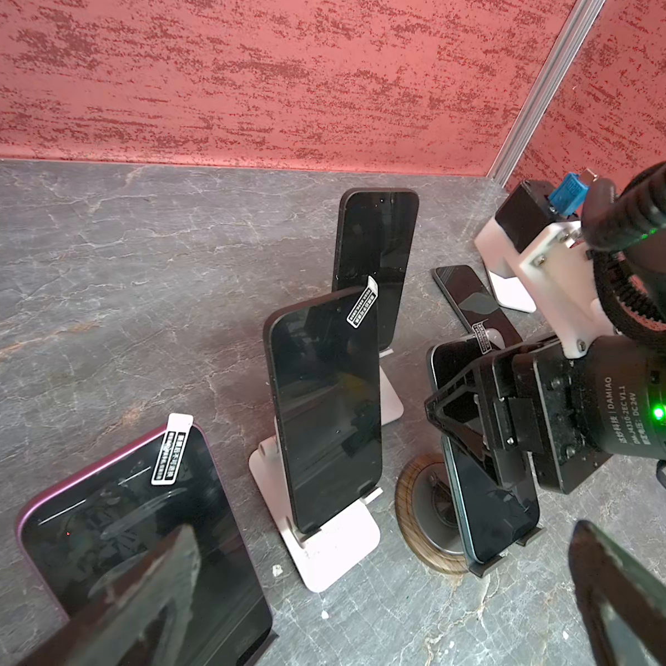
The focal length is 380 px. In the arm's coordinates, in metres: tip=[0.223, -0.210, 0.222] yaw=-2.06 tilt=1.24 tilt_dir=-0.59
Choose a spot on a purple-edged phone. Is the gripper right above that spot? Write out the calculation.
Purple-edged phone: pixel (131, 548)
Going straight down, the gripper lands at: (280, 648)
Gap right in the picture ≈ -0.080 m
Gap up in the picture ≈ 0.021 m
Picture right, in the arm's axes = (cos(yaw), sin(yaw)) = (cos(-2.06), sin(-2.06)) = (-0.470, -0.883)
Picture up, in the arm's axes = (-sin(yaw), cos(yaw)) = (0.883, -0.470)
Move = gap right * picture right + gap up * picture up = -0.080 * (-0.470, -0.883) + 0.021 * (0.883, -0.470) = (0.056, 0.061) m
Goal = tip + move = (0.223, -0.210) + (0.056, 0.061) = (0.279, -0.149) m
Length of the move = sqrt(0.056^2 + 0.061^2) = 0.083 m
Lined up (within 0.02 m)? 0.083 >= 0.02, so no
